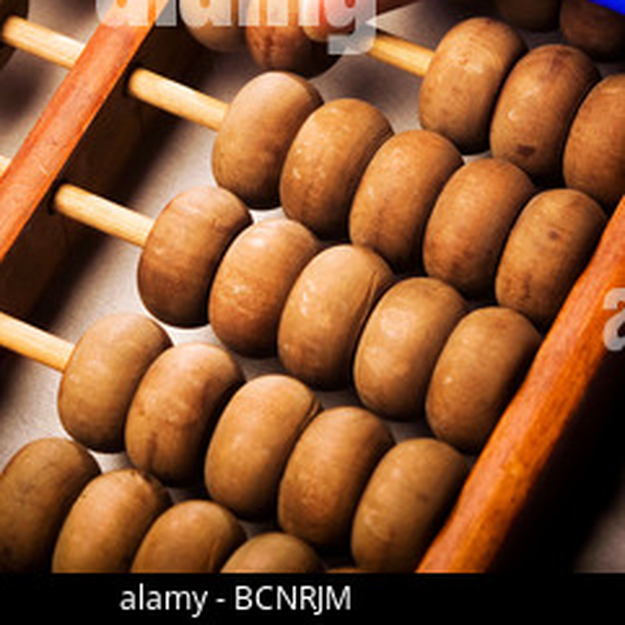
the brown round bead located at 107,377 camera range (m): 0.42
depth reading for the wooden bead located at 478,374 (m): 0.40
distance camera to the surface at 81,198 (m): 0.44
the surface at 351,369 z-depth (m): 0.42
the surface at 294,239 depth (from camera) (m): 0.42
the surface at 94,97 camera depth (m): 0.44
